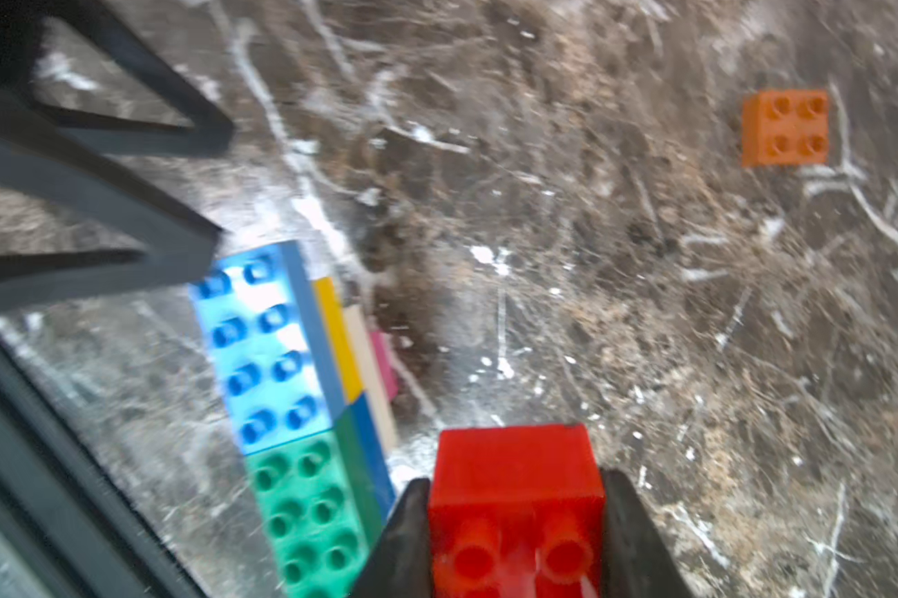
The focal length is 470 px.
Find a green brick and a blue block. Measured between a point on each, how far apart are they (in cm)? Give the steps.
Green brick: pixel (314, 521), depth: about 16.1 cm
Blue block: pixel (259, 317), depth: about 15.9 cm
Difference in the image plane: about 6.9 cm
Depth difference = 16.1 - 15.9 = 0.2 cm
Total distance = sqrt(difference in the image plane^2 + depth difference^2) = sqrt(6.9^2 + 0.2^2) = 6.9 cm
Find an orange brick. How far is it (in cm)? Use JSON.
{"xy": [784, 119], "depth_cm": 21.7}
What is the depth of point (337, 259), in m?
0.236
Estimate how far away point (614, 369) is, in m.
0.241
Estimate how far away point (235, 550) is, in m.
0.243
